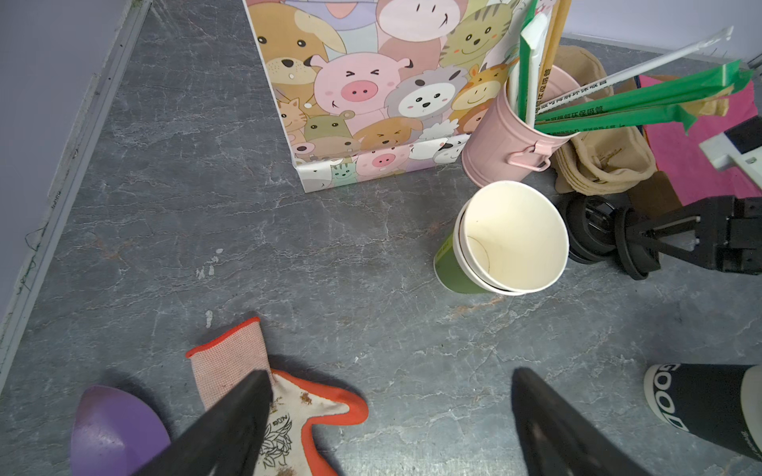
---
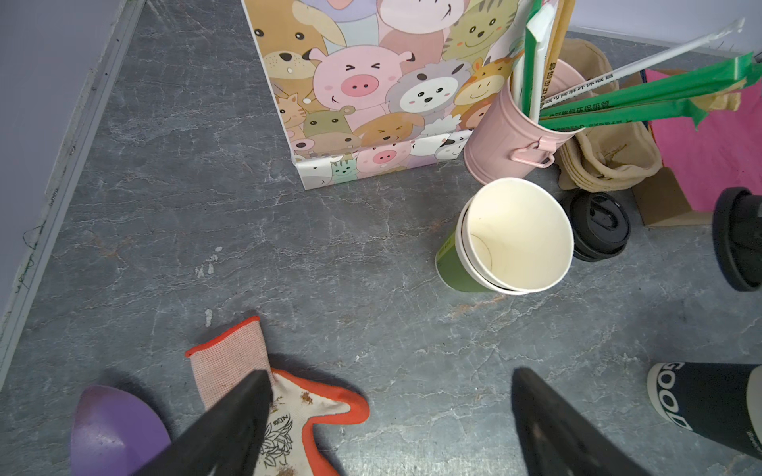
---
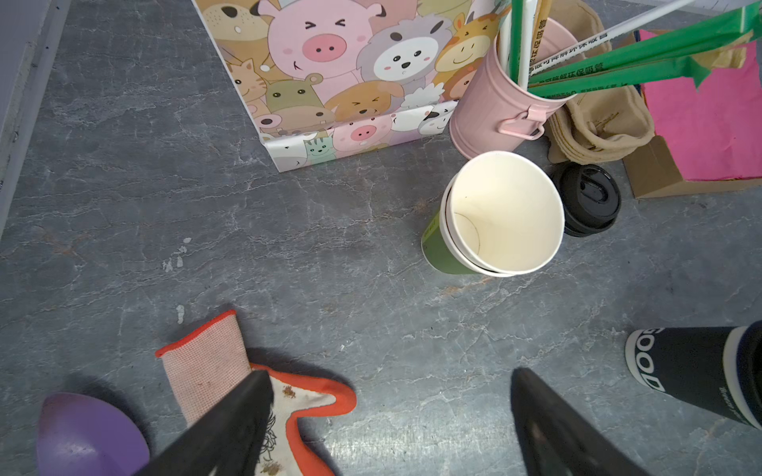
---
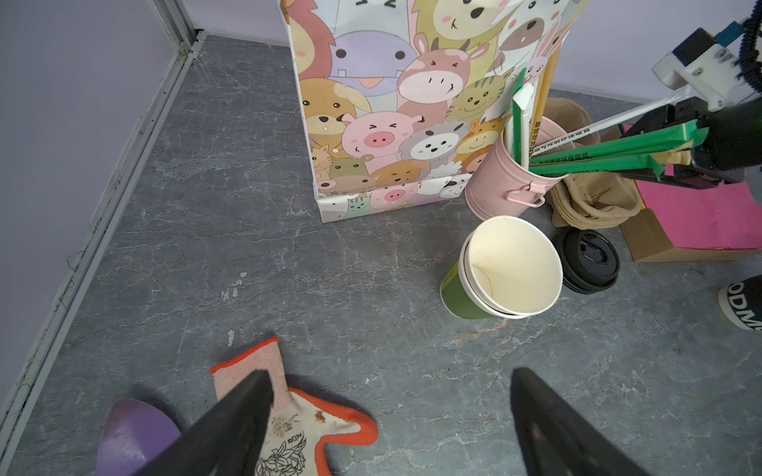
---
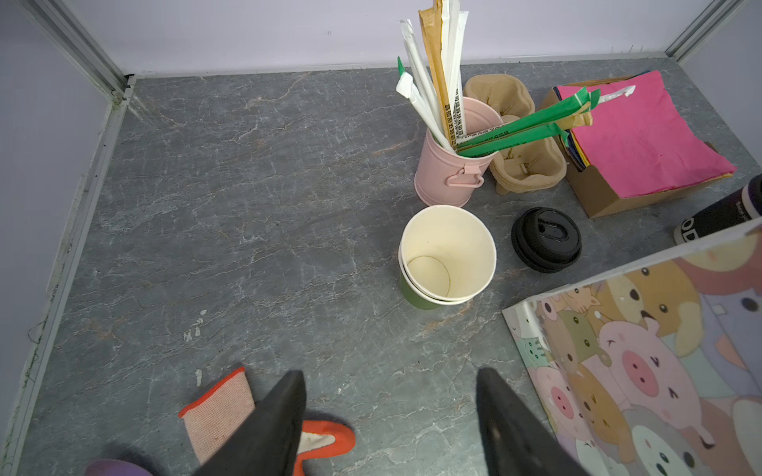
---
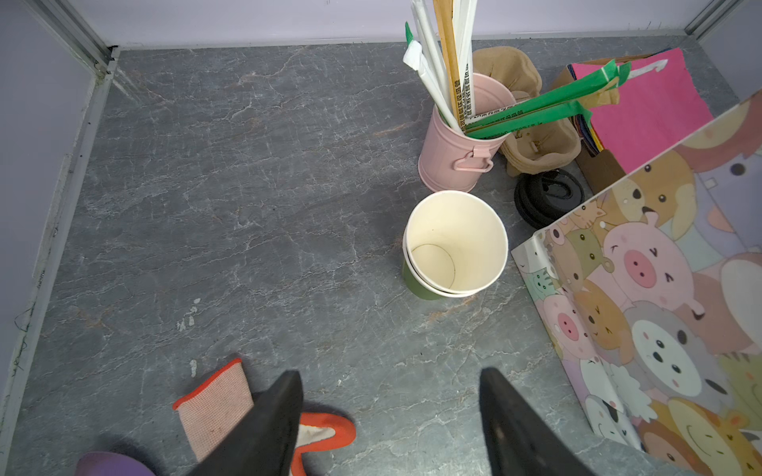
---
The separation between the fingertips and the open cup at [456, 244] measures 9.2 inches.
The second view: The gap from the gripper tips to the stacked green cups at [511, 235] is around 9.0 inches.
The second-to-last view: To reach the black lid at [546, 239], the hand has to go right.
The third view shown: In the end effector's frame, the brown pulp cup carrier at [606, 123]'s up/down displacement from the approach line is 2.1 inches up.
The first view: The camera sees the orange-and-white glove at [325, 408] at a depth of 10.0 inches.
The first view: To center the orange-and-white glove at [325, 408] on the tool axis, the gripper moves 2.2 inches left and 6.4 inches down.
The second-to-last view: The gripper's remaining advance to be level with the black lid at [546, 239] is 10.1 inches.
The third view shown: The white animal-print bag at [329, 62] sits 7.2 inches from the gripper's fingertips.
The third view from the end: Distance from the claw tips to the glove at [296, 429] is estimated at 8.8 inches.
